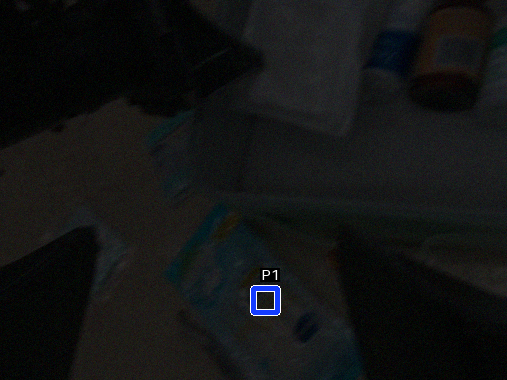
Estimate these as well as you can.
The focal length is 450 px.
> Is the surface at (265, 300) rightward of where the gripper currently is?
yes
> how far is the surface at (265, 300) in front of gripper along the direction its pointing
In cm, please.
7.0cm
